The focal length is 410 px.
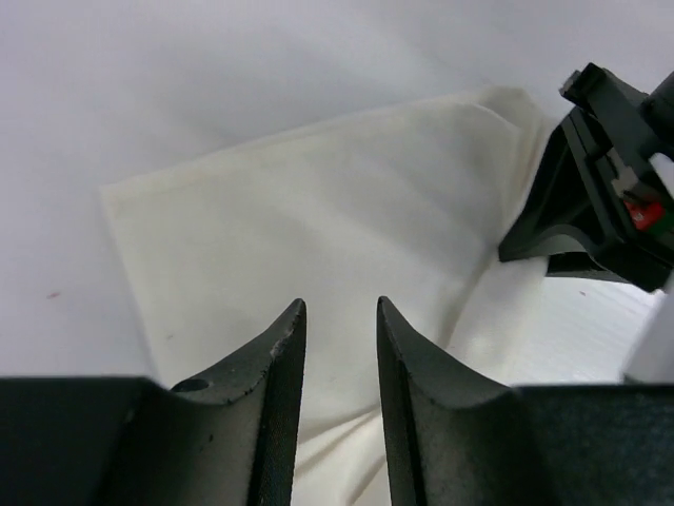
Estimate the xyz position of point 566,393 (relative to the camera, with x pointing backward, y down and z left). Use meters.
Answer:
(-0.034, 0.012, -0.019)

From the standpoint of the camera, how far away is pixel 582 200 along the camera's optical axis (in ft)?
0.55

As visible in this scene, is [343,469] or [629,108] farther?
[343,469]

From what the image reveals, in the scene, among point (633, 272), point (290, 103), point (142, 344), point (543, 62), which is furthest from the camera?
point (543, 62)

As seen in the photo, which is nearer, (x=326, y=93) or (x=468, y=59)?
(x=326, y=93)

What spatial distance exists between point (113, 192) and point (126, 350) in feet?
0.25

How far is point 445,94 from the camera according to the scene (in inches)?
9.72

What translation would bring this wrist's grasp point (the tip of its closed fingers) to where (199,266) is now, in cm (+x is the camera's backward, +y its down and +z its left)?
(-5.5, -1.3, 6.9)

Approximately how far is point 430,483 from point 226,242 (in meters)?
0.17

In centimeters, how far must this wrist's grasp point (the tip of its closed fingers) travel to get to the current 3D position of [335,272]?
7.0

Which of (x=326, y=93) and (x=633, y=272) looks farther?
(x=326, y=93)

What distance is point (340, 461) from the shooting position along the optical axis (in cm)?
20.8

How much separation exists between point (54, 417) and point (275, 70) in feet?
0.73

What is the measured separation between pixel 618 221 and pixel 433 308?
11.9 centimetres

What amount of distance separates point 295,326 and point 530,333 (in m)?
0.18

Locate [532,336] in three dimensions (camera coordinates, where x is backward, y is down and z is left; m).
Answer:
(-0.242, 0.048, -0.112)

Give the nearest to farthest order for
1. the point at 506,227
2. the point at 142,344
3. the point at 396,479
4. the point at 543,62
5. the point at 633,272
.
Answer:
the point at 396,479 → the point at 633,272 → the point at 142,344 → the point at 506,227 → the point at 543,62

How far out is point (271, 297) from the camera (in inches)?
8.27

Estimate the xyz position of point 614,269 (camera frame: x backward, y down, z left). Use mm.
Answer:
(-124, 4, -82)

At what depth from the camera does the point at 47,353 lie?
0.604ft

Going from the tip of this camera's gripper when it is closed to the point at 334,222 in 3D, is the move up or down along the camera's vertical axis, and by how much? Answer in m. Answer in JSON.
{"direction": "up", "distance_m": 0.036}

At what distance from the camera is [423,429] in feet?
0.20

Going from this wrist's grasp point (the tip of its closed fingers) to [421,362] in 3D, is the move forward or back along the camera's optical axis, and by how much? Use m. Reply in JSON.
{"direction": "back", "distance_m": 0.058}

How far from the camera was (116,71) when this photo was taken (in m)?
0.21

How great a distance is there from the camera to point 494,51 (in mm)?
259

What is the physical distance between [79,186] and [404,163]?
0.549 ft

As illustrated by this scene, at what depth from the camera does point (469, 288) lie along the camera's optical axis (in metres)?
0.24
